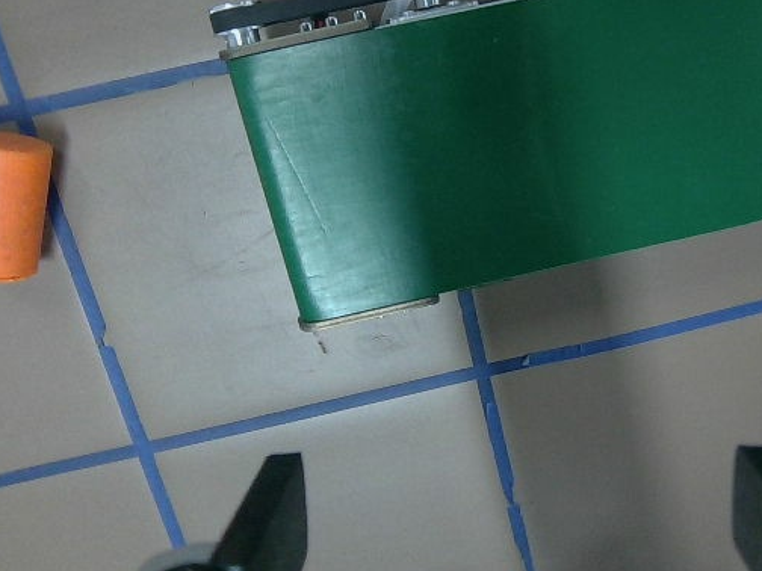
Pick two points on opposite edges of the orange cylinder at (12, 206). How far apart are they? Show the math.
True size ≈ 8.7 cm
Opposite edges: (12, 133), (12, 281)
Apparent size = 281 - 133 = 148 px
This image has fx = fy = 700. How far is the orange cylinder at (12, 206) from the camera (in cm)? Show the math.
Distance from the camera = focal length · true size / apparent size = 700 · 8.7 / 148 = 41.1 cm
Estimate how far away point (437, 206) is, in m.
0.384
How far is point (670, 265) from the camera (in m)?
0.481
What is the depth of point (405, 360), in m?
0.484
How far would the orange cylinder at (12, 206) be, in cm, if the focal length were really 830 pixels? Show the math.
Distance from the camera = focal length · true size / apparent size = 830 · 8.7 / 148 = 48.8 cm
